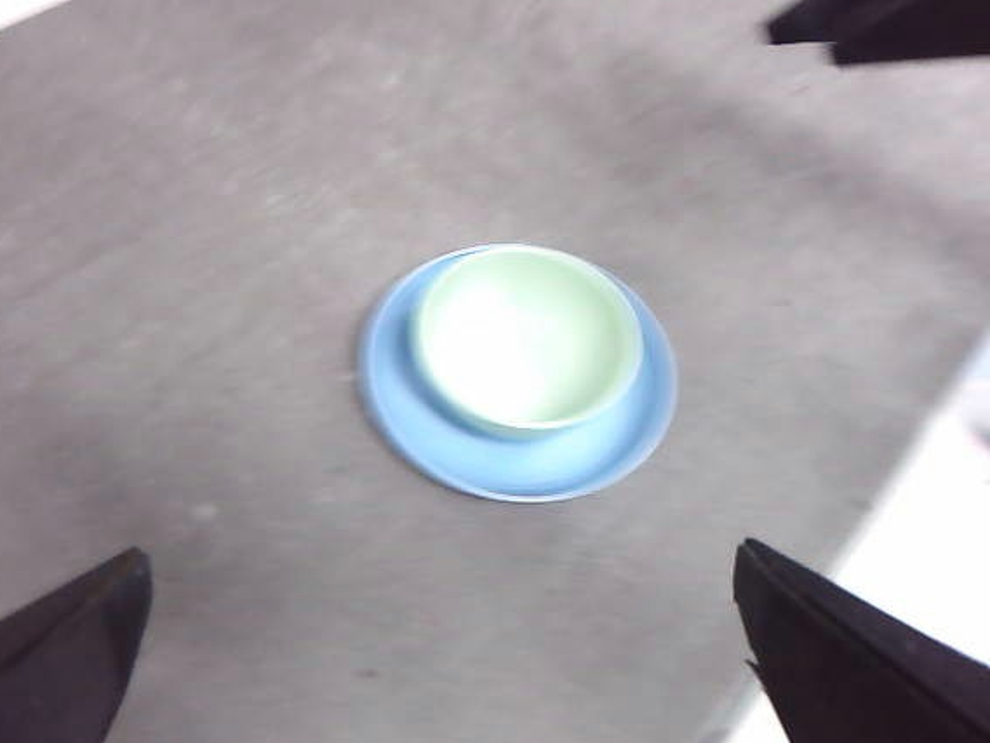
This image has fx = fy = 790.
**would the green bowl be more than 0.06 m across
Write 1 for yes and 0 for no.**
1

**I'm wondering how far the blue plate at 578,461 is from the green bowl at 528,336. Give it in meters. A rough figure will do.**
0.10

